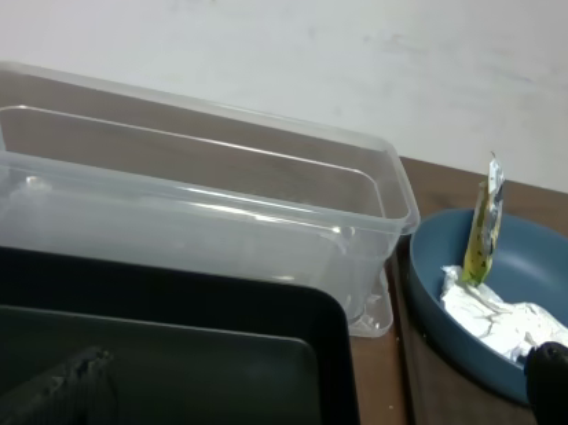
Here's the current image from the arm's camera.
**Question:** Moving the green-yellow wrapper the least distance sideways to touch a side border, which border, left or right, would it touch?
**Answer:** right

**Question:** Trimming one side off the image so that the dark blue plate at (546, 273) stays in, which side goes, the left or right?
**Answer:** left

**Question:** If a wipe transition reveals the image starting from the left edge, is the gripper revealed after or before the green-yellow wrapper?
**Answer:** before

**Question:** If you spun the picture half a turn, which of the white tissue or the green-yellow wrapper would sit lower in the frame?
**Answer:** the green-yellow wrapper

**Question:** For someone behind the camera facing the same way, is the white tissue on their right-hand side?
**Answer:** yes

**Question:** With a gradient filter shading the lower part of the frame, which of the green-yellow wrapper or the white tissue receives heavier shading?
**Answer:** the white tissue

